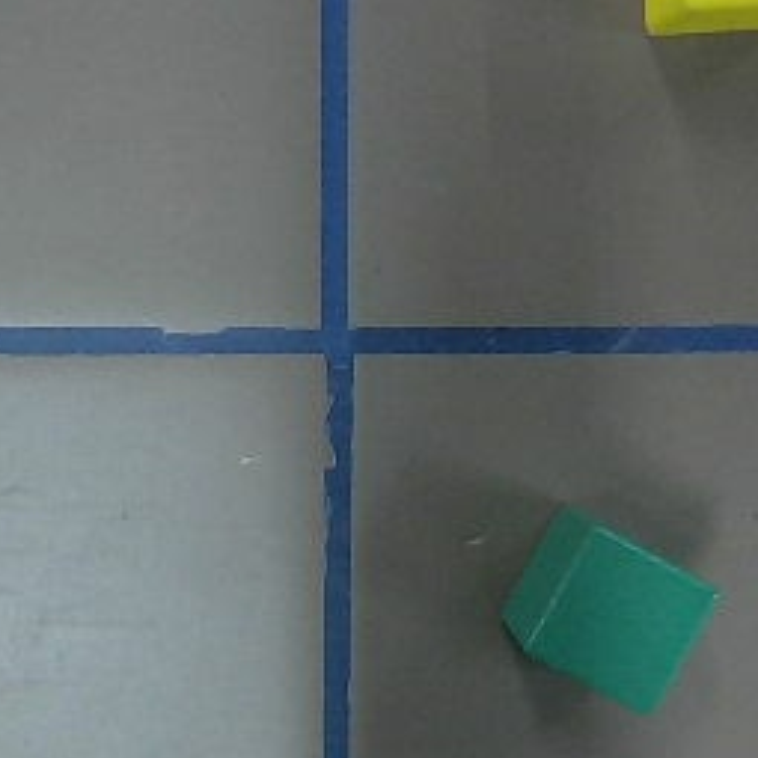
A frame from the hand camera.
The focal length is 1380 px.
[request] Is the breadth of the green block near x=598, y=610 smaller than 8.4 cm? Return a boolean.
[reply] True
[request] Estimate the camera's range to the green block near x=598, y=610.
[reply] Depth: 45.8 cm.
